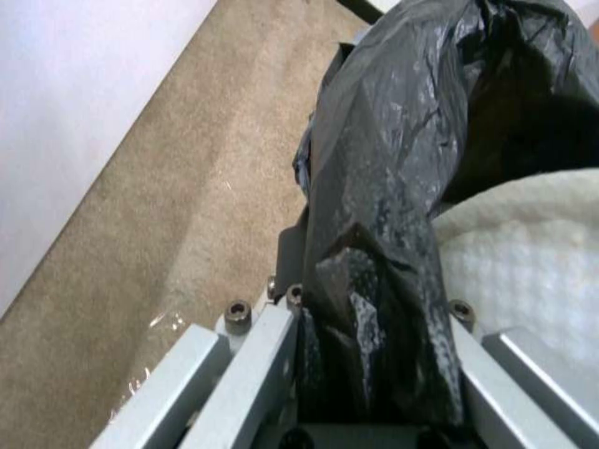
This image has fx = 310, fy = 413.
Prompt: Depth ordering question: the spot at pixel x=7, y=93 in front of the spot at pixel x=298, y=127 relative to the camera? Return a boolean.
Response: true

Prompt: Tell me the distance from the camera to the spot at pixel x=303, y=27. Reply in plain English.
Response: Seen from the camera, the spot at pixel x=303, y=27 lies at a depth of 35.5 inches.

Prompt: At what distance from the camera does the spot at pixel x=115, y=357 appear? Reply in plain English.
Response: The camera sees the spot at pixel x=115, y=357 at a depth of 15.1 inches.

